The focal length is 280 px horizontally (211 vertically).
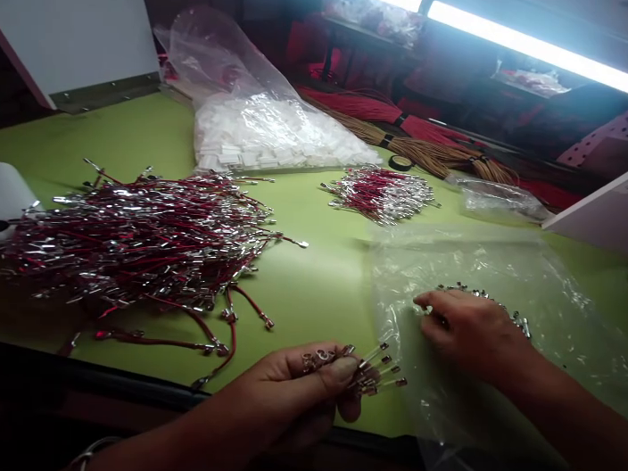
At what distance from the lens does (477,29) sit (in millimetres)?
214

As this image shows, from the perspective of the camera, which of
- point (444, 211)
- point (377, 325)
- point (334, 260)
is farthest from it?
point (444, 211)

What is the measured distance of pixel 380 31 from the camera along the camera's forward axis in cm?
160.0

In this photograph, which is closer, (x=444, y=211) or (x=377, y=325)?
(x=377, y=325)

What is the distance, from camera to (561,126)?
1456 millimetres

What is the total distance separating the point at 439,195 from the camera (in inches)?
19.92

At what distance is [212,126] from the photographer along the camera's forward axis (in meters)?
0.440

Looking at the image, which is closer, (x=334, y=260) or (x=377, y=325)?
(x=377, y=325)

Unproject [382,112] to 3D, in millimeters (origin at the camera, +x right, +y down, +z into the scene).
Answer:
(168, -397, 639)

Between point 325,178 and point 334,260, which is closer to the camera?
point 334,260

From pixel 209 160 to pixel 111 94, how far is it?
0.298 metres

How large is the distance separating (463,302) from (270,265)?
0.220m

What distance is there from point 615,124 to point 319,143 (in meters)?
1.005

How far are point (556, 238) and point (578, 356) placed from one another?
0.303 meters

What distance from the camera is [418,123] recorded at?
0.627 metres

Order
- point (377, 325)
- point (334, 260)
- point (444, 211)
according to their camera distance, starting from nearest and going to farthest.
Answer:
point (377, 325) < point (334, 260) < point (444, 211)

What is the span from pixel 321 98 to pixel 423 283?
0.645 meters

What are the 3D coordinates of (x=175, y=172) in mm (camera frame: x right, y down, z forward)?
(-207, -129, 474)

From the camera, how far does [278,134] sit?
43.6 centimetres

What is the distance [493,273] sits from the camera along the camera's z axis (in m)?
0.375

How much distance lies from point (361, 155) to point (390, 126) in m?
0.249

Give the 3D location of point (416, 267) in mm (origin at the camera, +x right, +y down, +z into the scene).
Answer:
(145, 61, 375)

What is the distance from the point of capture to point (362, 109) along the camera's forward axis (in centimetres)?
64.3
